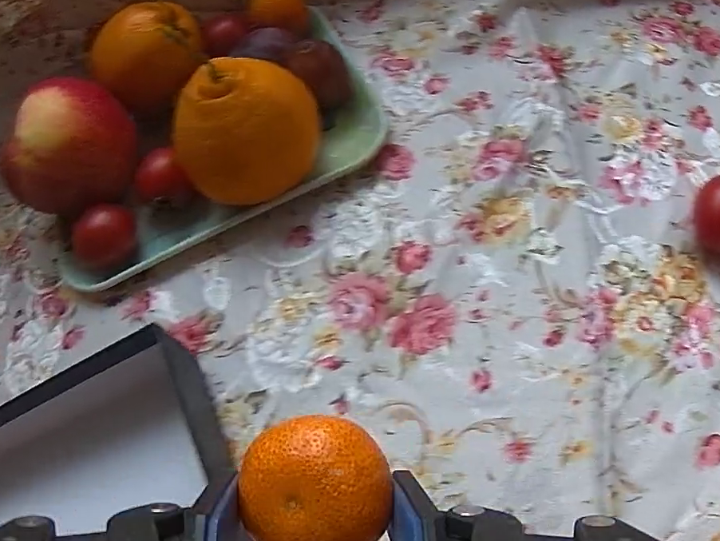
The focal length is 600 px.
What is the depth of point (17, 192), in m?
0.268
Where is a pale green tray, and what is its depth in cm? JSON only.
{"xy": [345, 150], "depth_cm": 27.9}
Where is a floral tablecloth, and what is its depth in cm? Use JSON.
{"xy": [504, 310], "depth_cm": 22.9}
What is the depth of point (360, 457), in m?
0.122
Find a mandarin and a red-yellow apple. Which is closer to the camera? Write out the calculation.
Mandarin: pixel (314, 491), depth ~ 11.7 cm
Red-yellow apple: pixel (69, 142), depth ~ 25.3 cm
Compare the depths: 11.7 < 25.3
Closer to the camera: mandarin
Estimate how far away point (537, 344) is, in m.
0.221
